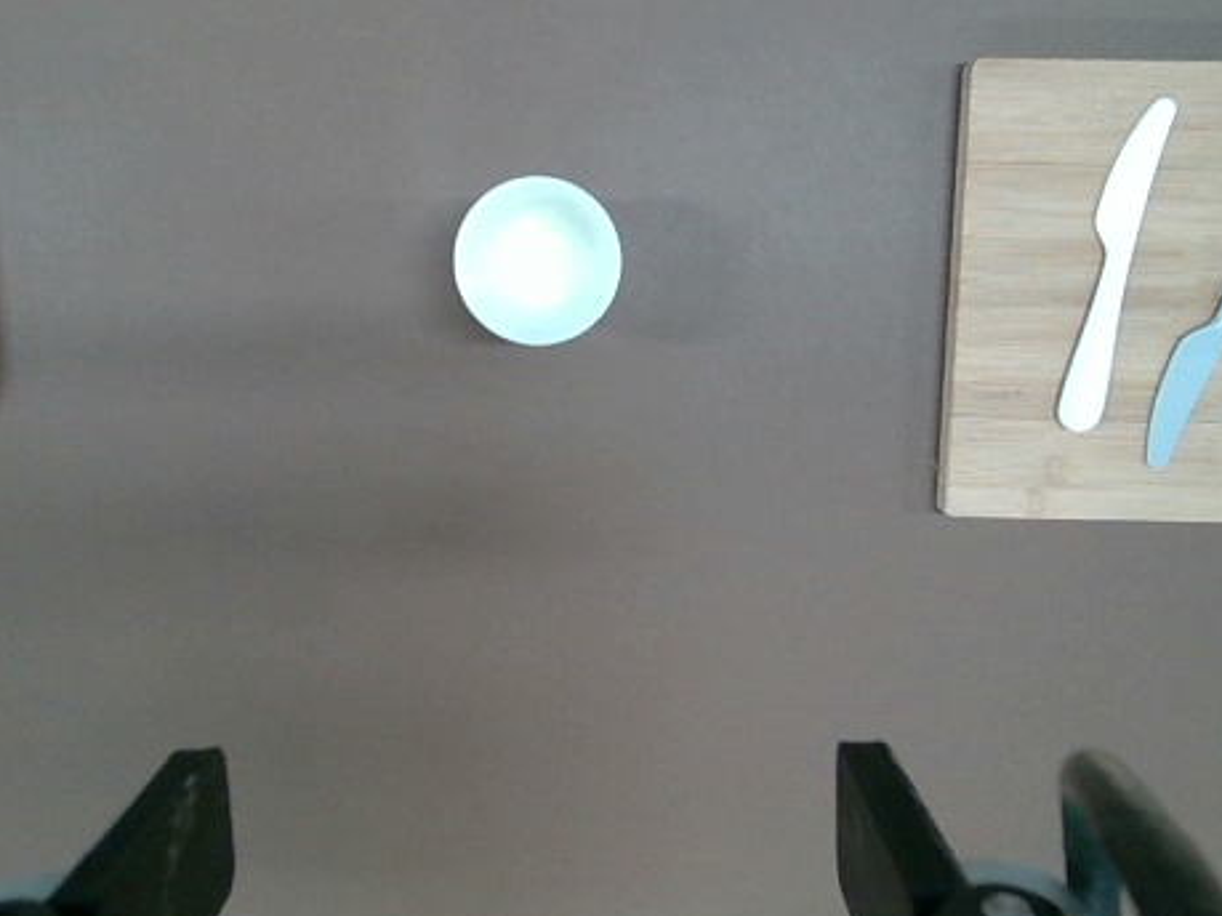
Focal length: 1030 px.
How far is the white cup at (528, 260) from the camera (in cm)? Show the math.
True span ≈ 7.7 cm
Edge pixels: (453, 260), (621, 260)
Apparent span = 621 − 453 = 168 px
Depth = focal length × true span / apparent span = 1030 × 7.7 / 168 = 47.2 cm
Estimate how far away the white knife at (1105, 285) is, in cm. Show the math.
True span ≈ 17.0 cm
Edge pixels: (1070, 430), (1150, 104)
Apparent span = √((1150 − 1070)² + (430 − 104)²) = 336 px
Depth = focal length × true span / apparent span = 1030 × 17.0 / 336 = 52.1 cm
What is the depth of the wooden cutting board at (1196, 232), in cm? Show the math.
True span ≈ 23.5 cm
Edge pixels: (1192, 518), (1199, 65)
Apparent span = √((1199 − 1192)² + (518 − 65)²) = 453 px
Depth = focal length × true span / apparent span = 1030 × 23.5 / 453 = 53.4 cm
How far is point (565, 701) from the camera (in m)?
0.58
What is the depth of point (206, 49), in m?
0.54
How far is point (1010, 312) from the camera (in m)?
0.53
